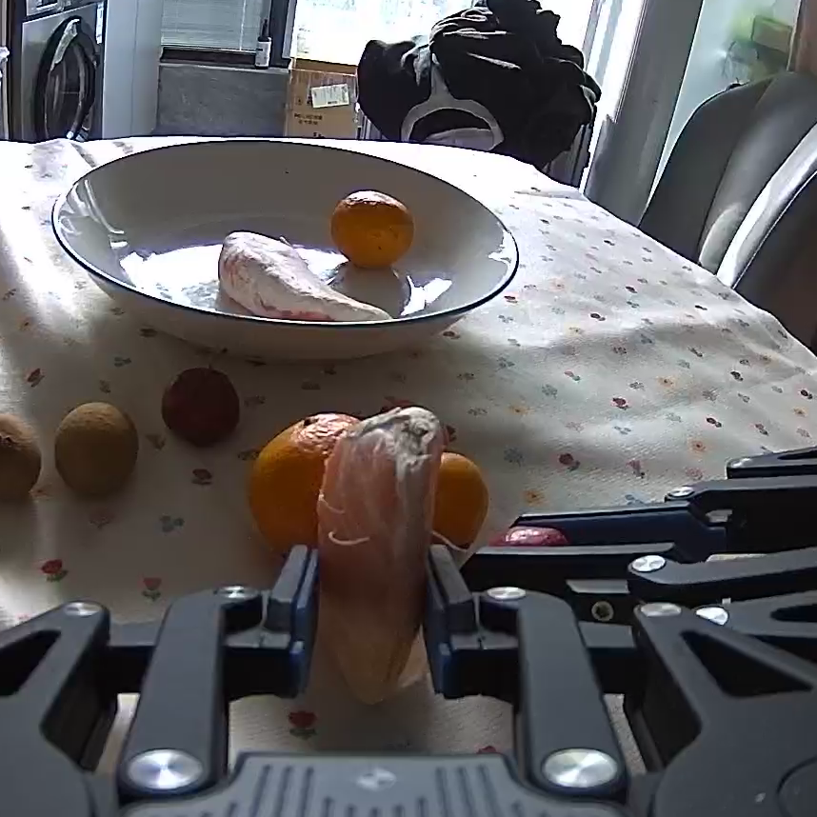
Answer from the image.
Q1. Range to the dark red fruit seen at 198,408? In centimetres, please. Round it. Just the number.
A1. 23

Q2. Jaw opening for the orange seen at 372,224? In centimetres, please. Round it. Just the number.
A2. 4

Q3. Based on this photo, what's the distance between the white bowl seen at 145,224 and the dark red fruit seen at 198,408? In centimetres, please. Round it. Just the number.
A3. 15

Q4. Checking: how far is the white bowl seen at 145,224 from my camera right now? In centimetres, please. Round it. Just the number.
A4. 33

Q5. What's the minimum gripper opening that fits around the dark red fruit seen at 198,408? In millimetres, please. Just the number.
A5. 26

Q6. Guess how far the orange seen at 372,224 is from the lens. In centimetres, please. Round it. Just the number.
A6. 32

